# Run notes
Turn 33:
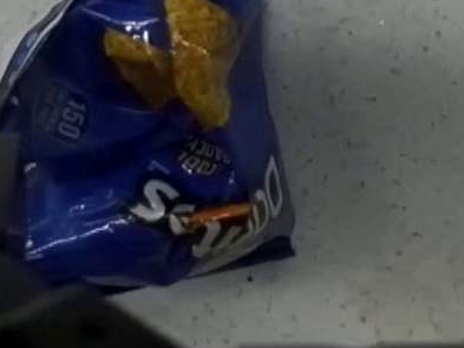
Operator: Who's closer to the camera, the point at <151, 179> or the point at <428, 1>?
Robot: Between the point at <151, 179> and the point at <428, 1>, the one more in the foreground is the point at <151, 179>.
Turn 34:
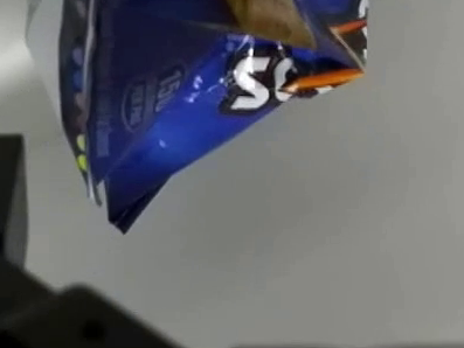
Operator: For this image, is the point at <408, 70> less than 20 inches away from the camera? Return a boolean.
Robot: True
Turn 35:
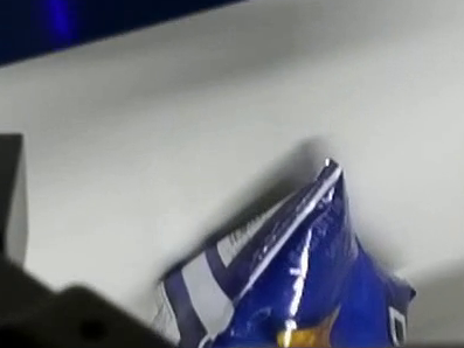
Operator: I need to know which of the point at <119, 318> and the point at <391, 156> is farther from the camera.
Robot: When the point at <119, 318> and the point at <391, 156> are compared by camera distance, the farther is the point at <391, 156>.
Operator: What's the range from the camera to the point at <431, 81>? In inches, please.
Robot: From the viewpoint of this photo, the point at <431, 81> is 13.0 inches away.
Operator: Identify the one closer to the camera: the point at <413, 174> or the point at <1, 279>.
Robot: Between the point at <413, 174> and the point at <1, 279>, the one closer to the camera is the point at <1, 279>.
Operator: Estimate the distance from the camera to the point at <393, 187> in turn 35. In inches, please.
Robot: The distance between the lens and the point at <393, 187> in turn 35 is 15.3 inches.
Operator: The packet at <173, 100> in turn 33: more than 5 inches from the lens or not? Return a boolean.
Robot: True
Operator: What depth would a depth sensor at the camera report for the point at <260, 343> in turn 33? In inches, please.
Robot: The image puts the point at <260, 343> in turn 33 at a depth of 14.6 inches.
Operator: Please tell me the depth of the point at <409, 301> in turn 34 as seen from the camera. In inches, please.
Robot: The camera is separated from the point at <409, 301> in turn 34 by 15.0 inches.
